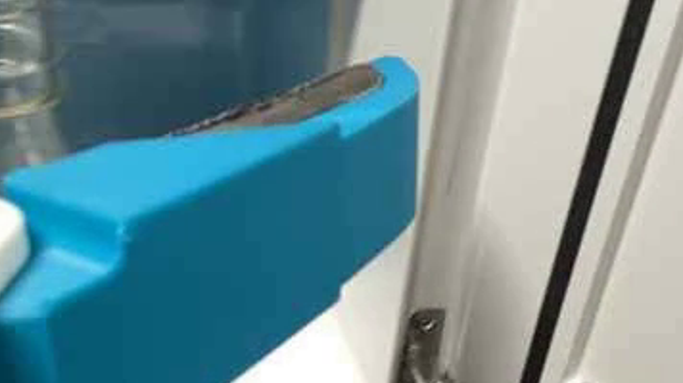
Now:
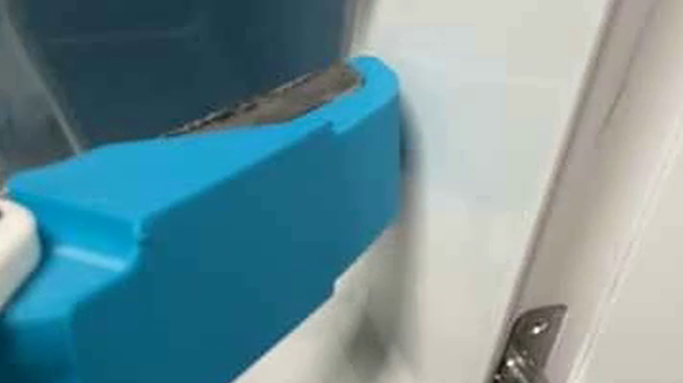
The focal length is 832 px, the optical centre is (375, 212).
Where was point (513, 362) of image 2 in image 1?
[412, 348]
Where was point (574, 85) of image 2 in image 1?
[424, 163]
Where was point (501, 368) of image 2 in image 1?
[405, 352]
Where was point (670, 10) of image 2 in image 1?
[473, 123]
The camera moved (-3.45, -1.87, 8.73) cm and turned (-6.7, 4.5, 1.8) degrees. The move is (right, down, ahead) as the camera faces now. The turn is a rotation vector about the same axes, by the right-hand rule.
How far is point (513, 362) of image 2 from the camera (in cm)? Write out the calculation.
Same point in image 1: (412, 348)
Lens distortion: small
With the camera's turn undone = (412, 348) rotated by (6.7, -4.5, -1.8) degrees = (349, 249)
Parallax in x = 349 - 513 = -164 px
Pixels from centre = 349 - 375 = -26 px
Depth = (focal length * move right - pixels from centre * move ahead) / parallax = (832 * (-3.45) - (-26) * 8.73) / (-164) = (-2870.4 - (-226.98)) / (-164) = -2643.42 / (-164) = 16.1 cm
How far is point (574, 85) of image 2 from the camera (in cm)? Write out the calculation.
Same point in image 1: (424, 163)
Lens distortion: small
With the camera's turn undone = (424, 163) rotated by (6.7, -4.5, -1.8) degrees = (356, 64)
Parallax in x = 356 - 574 = -218 px
Pixels from centre = 356 - 375 = -19 px
Depth = (focal length * move right - pixels from centre * move ahead) / parallax = (832 * (-3.45) - (-19) * 8.73) / (-218) = (-2870.4 - (-165.87)) / (-218) = -2704.53 / (-218) = 12.4 cm
